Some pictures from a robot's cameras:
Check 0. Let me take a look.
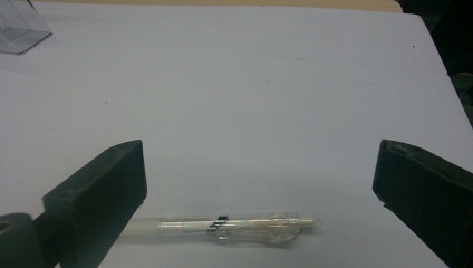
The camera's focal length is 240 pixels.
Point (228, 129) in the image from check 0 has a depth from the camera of 21.3 cm.
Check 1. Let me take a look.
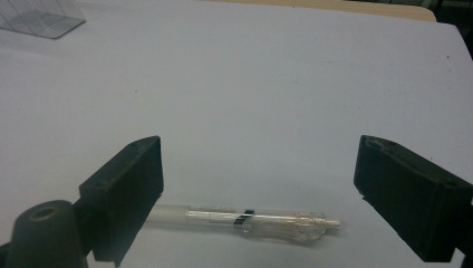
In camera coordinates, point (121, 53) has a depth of 30.6 cm.
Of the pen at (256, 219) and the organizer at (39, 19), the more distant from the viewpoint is the organizer.
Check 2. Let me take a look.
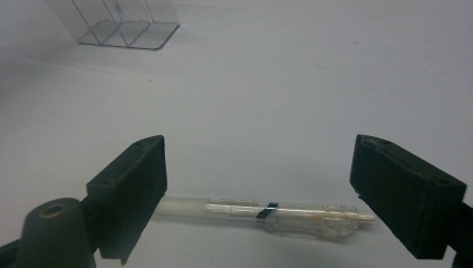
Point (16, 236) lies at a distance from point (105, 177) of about 15.6 cm.
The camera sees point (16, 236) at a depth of 16.0 cm.
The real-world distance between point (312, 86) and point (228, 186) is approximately 11.7 cm.
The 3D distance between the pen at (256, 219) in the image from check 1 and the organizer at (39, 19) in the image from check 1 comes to 42.3 cm.
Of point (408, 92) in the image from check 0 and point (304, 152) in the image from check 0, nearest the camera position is point (304, 152) in the image from check 0.
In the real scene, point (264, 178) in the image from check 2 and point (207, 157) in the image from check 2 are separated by 4.5 cm, point to point.
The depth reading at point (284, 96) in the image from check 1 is 23.6 cm.
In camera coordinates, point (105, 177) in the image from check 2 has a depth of 6.6 cm.
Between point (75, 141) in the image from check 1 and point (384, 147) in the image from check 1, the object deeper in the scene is point (75, 141) in the image from check 1.
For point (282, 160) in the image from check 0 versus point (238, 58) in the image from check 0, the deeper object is point (238, 58) in the image from check 0.
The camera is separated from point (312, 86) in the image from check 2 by 21.4 cm.
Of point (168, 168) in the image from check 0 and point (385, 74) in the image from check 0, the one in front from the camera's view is point (168, 168) in the image from check 0.
